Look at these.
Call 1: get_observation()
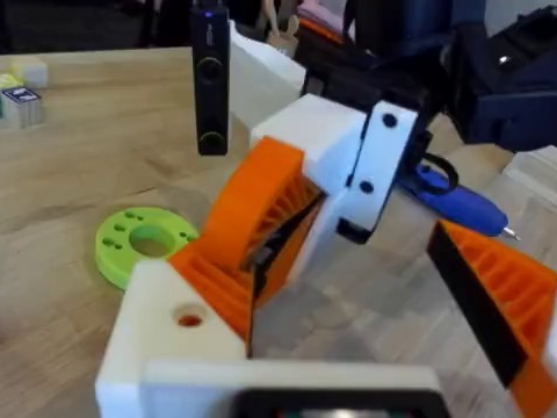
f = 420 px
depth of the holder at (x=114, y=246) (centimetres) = 32.2
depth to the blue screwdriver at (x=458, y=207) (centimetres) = 55.5
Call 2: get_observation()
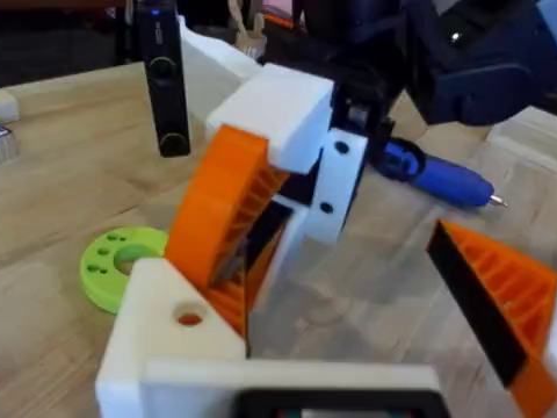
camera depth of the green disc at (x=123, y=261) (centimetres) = 34.9
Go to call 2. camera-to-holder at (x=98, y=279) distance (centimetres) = 31.3
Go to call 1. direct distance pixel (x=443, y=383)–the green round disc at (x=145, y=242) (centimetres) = 27.1
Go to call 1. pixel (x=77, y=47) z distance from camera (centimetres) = 241.6
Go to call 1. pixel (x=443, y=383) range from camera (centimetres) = 35.2
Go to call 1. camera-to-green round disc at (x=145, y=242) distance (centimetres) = 35.6
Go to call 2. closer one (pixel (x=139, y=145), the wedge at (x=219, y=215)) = wedge at (x=219, y=215)
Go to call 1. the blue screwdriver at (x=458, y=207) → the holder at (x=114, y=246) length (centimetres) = 42.5
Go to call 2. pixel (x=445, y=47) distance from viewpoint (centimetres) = 23.9
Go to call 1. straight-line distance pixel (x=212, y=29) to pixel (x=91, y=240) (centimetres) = 19.4
